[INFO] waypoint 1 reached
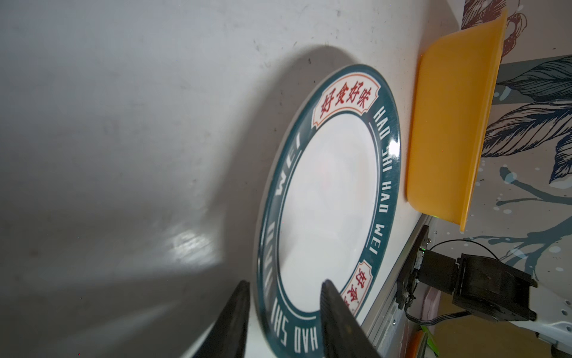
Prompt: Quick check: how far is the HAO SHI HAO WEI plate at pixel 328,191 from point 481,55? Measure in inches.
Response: around 8.7 in

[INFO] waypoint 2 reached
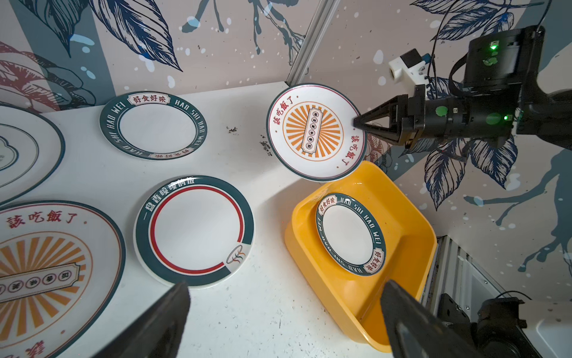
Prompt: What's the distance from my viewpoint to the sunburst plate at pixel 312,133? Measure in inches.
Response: around 14.2 in

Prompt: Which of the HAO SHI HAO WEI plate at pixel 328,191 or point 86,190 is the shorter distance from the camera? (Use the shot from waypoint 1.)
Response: point 86,190

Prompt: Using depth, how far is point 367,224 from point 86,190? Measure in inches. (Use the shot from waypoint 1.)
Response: around 7.9 in

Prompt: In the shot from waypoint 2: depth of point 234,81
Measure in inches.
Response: around 24.2 in

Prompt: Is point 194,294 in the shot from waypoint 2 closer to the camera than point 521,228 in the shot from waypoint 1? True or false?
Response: true

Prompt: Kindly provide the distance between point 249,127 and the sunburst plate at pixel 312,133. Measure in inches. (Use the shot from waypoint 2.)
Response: around 9.1 in

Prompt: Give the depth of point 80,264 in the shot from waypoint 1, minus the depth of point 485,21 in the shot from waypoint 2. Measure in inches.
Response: -14.5 in

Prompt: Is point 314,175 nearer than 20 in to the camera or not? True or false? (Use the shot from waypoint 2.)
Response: true

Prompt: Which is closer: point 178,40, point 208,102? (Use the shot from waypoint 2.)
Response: point 178,40

